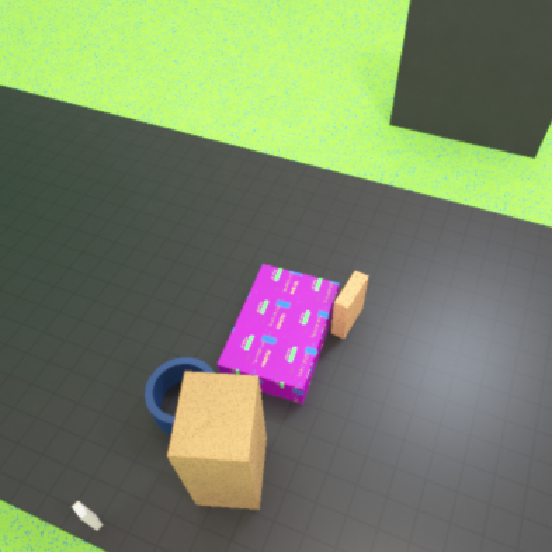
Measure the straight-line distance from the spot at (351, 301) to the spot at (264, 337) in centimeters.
13.1

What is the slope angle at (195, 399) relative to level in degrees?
0

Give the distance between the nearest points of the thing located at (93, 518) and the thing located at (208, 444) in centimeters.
11.4

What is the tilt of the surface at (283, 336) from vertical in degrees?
90

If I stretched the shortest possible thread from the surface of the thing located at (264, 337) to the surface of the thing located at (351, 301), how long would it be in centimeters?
0.7

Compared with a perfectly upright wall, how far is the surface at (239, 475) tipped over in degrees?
0

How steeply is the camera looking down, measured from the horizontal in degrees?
52

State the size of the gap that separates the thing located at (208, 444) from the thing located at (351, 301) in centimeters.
18.9

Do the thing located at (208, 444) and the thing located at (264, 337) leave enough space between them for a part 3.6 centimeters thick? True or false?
True.

